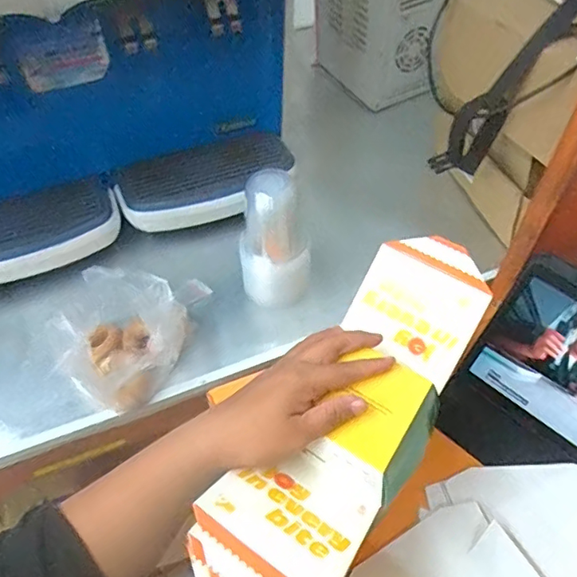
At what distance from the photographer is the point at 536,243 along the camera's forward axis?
0.60 metres

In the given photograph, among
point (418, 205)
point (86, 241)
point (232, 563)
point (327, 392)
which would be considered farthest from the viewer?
point (418, 205)

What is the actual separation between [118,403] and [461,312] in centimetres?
38.8

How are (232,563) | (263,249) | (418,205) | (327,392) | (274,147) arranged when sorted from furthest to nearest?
(418,205)
(274,147)
(263,249)
(327,392)
(232,563)

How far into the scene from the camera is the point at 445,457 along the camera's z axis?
59.4 cm

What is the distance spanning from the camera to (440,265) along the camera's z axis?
483mm

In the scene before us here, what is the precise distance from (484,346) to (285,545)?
351 mm

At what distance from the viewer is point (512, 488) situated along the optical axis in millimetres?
553

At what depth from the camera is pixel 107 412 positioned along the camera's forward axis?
62.0 centimetres

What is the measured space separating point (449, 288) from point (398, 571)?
10.46 inches

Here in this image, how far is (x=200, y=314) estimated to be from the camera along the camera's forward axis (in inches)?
28.20

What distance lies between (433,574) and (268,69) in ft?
2.13

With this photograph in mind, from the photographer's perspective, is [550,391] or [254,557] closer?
[254,557]

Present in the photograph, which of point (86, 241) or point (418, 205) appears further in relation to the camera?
point (418, 205)

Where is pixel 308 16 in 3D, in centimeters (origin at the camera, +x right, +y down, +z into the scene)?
(4.1, -54.4, 106.5)

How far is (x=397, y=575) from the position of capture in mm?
487

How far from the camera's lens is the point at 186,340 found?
0.66m

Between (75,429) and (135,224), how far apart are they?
0.952 ft

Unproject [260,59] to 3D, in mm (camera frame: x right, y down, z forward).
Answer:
(-39, -314, 730)

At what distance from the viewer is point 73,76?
669 mm

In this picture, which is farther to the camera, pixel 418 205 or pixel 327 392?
pixel 418 205

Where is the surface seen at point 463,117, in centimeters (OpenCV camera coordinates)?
(20.5, -20.1, 62.4)

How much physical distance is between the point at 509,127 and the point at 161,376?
51.2 cm
